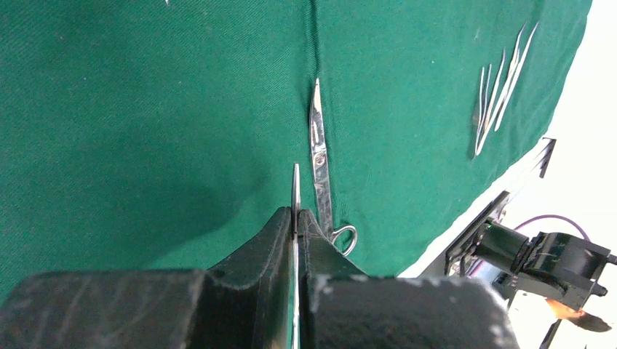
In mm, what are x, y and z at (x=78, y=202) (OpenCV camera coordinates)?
(-82, 9, 112)

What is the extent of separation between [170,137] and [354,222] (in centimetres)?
15.4

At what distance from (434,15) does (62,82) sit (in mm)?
216

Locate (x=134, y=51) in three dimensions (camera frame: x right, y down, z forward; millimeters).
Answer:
(-59, -44, 107)

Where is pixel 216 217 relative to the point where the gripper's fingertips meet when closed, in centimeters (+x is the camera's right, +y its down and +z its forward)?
(-3.9, 0.2, 0.5)

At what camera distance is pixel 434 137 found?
0.904 feet

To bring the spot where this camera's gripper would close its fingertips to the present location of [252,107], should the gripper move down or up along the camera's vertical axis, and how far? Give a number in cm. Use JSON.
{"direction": "up", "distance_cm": 5.0}

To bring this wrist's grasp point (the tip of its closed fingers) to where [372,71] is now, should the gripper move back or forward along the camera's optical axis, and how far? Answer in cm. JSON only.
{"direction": "forward", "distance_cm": 4.2}

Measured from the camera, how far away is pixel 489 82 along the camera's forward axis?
313 mm

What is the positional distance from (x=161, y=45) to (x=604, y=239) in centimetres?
85.7

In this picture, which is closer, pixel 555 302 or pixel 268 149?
pixel 268 149

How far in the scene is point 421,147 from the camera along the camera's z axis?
26.7cm

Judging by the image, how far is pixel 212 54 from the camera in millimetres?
125

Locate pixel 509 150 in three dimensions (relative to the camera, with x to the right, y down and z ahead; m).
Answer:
(0.287, -0.039, 0.442)

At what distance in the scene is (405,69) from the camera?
213 mm

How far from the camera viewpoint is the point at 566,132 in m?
0.60

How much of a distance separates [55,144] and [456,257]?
0.48 meters

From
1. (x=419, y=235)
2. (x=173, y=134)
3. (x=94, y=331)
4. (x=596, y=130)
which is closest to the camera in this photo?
(x=94, y=331)

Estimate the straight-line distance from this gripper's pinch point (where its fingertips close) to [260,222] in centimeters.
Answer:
3.4

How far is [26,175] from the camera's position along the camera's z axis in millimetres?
100

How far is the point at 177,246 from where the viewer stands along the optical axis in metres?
0.15

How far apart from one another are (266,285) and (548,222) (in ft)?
2.69

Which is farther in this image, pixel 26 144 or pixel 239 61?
pixel 239 61

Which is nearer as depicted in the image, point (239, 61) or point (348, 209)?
point (239, 61)

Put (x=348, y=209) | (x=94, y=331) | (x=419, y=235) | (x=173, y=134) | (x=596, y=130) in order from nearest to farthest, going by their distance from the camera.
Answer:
(x=94, y=331), (x=173, y=134), (x=348, y=209), (x=419, y=235), (x=596, y=130)

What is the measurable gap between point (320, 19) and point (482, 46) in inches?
7.72

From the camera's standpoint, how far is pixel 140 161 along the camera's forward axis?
12.1 cm
